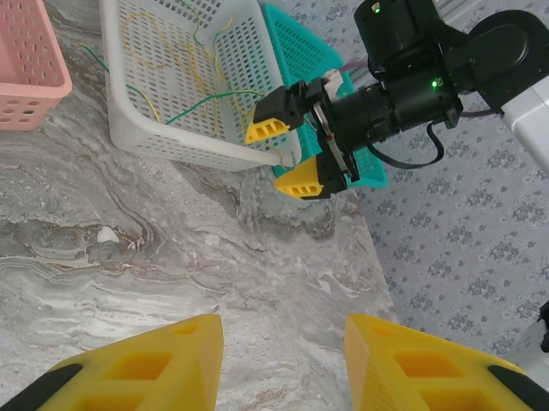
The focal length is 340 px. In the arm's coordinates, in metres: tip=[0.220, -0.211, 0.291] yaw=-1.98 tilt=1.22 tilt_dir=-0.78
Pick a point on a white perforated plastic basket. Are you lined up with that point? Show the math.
White perforated plastic basket: at (172, 141)
Going straight down, the gripper lands at: (23, 401)
Error right in the picture ≈ 0.024 m
Error up in the picture ≈ 0.232 m
Picture right, in the arm's axes = (cos(yaw), sin(yaw)) = (cos(-1.98), sin(-1.98)) = (-0.398, -0.917)
Picture up, in the arm's axes = (-sin(yaw), cos(yaw)) = (0.917, -0.398)
Move = error right · picture right + error up · picture up = 0.024 · (-0.398, -0.917) + 0.232 · (0.917, -0.398) = (0.203, -0.114) m
New position = tip + move = (0.220, -0.211) + (0.203, -0.114) = (0.423, -0.325) m
Distance to move = √(0.203² + (-0.114)²) = 0.233 m
Lined up (within 0.02 m)? 0.233 ≥ 0.02, so no
